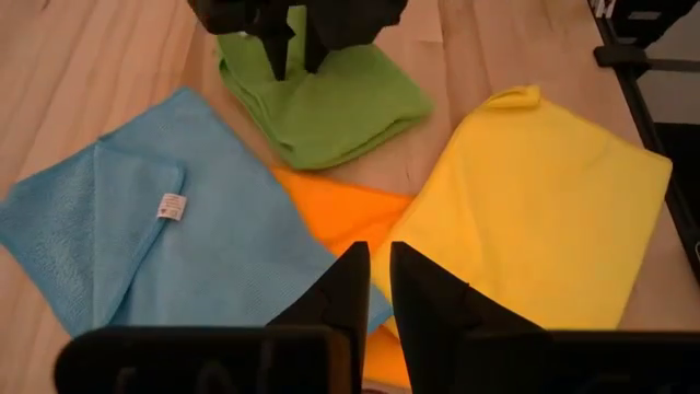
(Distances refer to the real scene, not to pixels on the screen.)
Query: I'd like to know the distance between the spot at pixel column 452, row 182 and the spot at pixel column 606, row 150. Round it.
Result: ~17cm
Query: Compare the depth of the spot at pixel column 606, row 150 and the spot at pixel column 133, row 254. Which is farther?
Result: the spot at pixel column 606, row 150
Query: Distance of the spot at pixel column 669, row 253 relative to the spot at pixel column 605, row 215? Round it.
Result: ~6cm
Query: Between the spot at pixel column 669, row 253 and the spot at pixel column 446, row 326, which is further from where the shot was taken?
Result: the spot at pixel column 669, row 253
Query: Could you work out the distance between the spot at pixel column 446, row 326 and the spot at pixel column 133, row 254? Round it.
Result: ~28cm
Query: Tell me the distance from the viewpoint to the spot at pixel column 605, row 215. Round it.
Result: ~32cm
